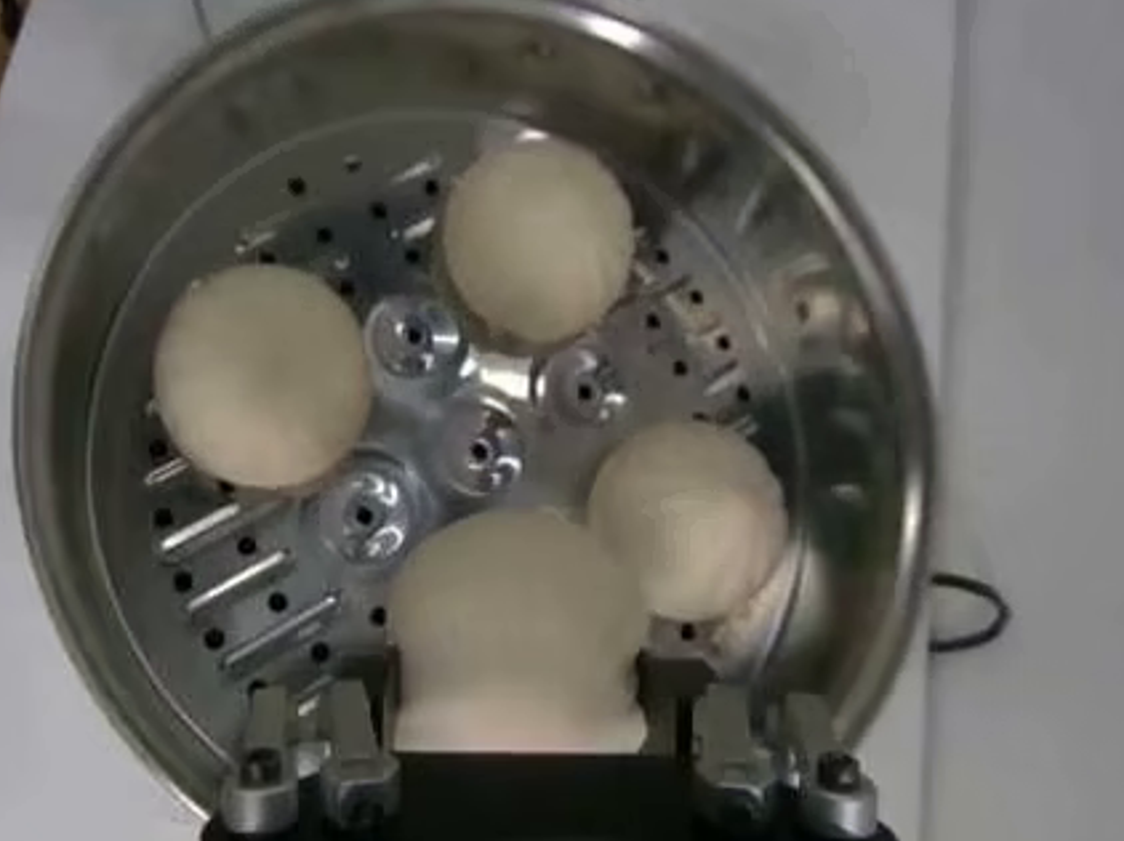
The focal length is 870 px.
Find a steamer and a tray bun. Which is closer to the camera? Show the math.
Steamer: at (67, 371), depth ≈ 25.8 cm
Tray bun: at (688, 509), depth ≈ 30.7 cm
Comparison: 25.8 < 30.7
Answer: steamer
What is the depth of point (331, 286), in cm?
33.3
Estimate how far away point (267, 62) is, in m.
0.280
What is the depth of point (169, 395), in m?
0.280
